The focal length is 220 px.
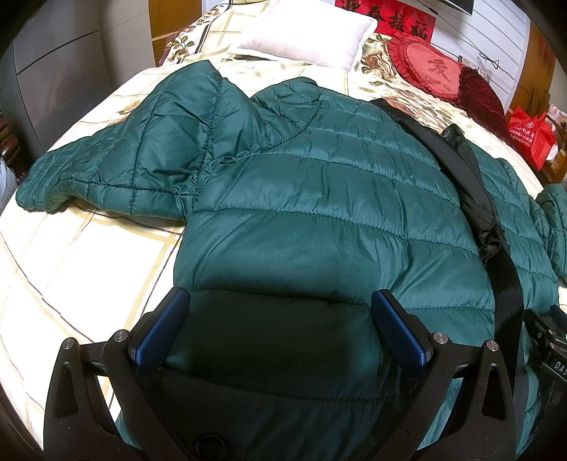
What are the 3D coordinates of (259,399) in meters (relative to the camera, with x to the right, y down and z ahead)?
(-0.008, 0.065, 0.067)

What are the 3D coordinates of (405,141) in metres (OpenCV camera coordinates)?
(0.129, -0.095, 0.186)

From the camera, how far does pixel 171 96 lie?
0.440ft

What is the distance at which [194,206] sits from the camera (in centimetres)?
13.1

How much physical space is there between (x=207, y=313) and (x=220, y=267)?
0.076 ft

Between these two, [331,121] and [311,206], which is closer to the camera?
[311,206]

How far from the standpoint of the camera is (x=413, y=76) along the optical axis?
2.086 ft

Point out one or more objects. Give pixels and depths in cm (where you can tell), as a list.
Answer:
- dark green quilted puffer jacket (319, 199): 12.6 cm
- black strap (475, 199)
- bed (64, 270)

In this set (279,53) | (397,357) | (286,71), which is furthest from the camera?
(279,53)

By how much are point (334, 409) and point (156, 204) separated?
145 mm

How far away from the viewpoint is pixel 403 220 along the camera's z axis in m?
0.13

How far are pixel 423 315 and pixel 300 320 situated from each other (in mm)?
71

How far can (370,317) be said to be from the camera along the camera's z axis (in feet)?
0.32

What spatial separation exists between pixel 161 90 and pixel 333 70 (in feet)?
1.65

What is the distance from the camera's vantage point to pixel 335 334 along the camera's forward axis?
0.09 meters

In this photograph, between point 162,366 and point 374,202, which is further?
point 374,202

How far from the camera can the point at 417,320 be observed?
0.241ft

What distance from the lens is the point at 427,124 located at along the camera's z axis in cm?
30.7
